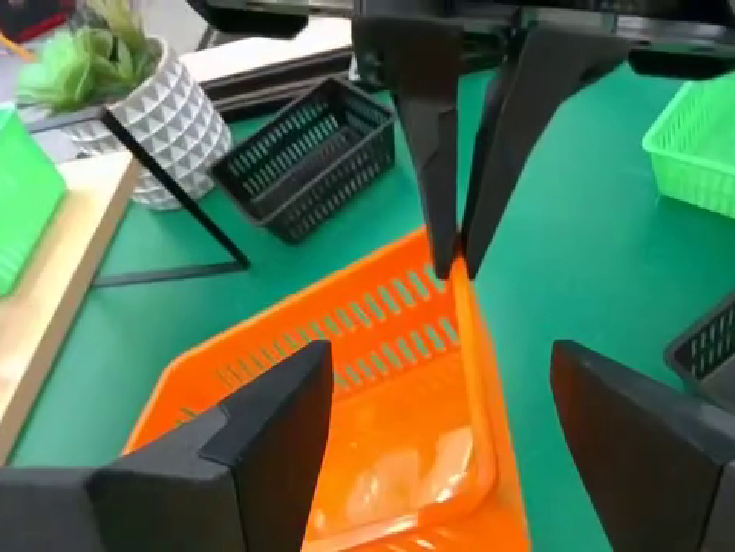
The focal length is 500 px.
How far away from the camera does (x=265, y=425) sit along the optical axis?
0.070m

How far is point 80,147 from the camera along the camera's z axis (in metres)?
0.456

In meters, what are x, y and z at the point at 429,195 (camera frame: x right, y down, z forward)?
(0.020, -0.025, 0.156)

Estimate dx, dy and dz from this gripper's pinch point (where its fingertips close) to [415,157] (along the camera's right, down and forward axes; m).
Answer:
(-0.002, -0.057, 0.045)

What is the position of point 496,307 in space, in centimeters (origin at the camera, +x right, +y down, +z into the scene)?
(9.3, 2.3, 35.2)

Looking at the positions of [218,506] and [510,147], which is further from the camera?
[510,147]

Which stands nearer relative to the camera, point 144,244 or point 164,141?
point 164,141

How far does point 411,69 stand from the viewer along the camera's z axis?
0.142 metres

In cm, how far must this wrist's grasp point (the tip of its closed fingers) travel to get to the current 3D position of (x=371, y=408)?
12.3

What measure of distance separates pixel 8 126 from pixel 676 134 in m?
0.427

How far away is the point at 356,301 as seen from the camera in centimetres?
20.8

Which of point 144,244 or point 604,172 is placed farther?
point 144,244

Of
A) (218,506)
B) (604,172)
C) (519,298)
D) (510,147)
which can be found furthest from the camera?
(604,172)

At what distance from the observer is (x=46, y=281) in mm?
297

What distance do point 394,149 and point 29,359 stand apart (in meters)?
0.329

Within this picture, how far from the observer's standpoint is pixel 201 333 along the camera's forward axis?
1.434 ft

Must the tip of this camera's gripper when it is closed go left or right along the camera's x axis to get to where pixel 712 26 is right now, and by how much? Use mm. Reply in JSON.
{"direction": "right", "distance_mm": 78}

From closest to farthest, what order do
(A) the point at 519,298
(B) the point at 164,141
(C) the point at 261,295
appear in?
(A) the point at 519,298, (C) the point at 261,295, (B) the point at 164,141

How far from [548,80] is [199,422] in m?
0.128

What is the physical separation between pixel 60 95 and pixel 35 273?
22.2cm

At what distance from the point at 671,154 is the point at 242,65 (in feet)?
1.703

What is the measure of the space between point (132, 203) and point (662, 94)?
1.796 feet

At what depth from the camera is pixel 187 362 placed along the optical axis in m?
0.231

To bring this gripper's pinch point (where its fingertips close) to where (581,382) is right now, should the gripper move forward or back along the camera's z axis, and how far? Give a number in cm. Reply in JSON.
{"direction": "back", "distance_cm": 2.1}

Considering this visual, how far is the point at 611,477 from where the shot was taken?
79 millimetres

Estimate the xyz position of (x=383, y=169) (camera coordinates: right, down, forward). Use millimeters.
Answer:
(15, -98, 459)

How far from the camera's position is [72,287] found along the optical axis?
0.292m
